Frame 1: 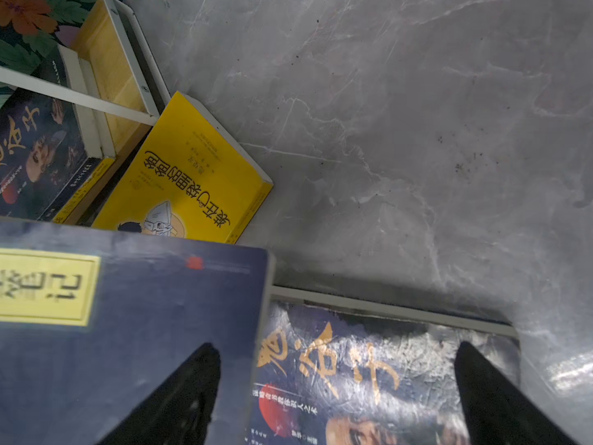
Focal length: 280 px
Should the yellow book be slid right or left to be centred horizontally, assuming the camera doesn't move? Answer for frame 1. Right.
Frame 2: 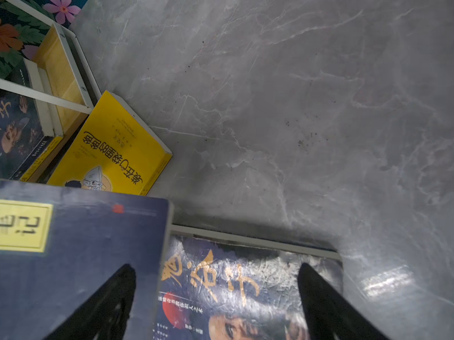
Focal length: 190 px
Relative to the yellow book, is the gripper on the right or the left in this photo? Right.
